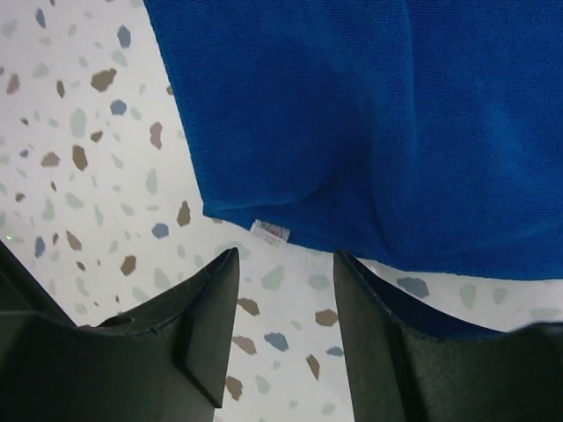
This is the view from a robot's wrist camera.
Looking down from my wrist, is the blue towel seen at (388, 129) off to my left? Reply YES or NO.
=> NO
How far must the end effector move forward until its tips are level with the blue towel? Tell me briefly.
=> Looks like 2.6 in.
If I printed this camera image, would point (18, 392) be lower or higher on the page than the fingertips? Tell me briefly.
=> In the camera image, point (18, 392) appears lower than the fingertips.
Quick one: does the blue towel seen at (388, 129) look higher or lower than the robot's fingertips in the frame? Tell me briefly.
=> The blue towel seen at (388, 129) is higher in the frame.
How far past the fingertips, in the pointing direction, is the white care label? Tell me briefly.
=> About 2.3 in.
